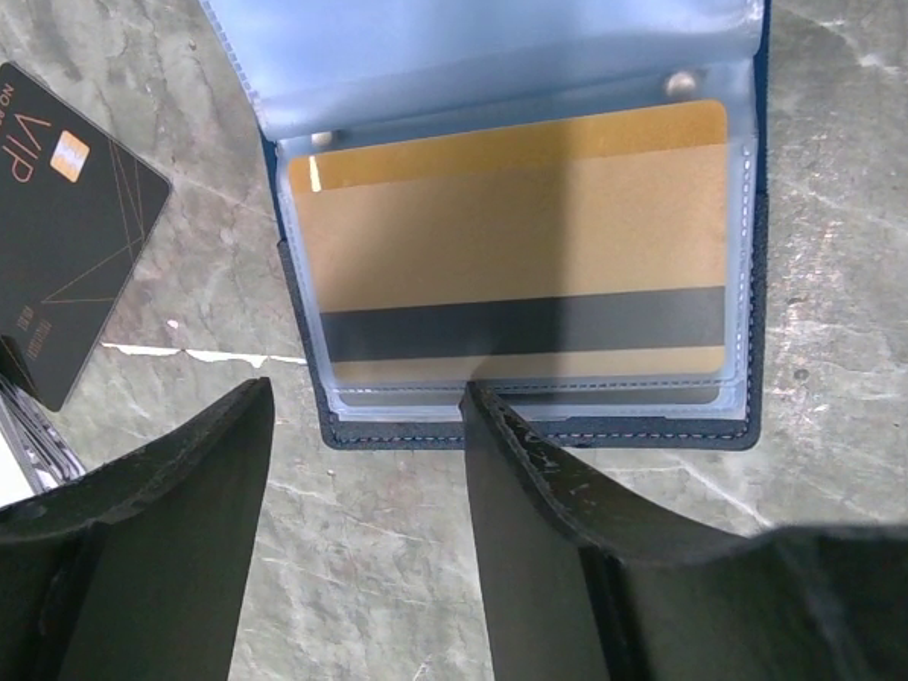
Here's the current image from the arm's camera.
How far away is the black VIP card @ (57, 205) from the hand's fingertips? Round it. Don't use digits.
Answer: ten centimetres
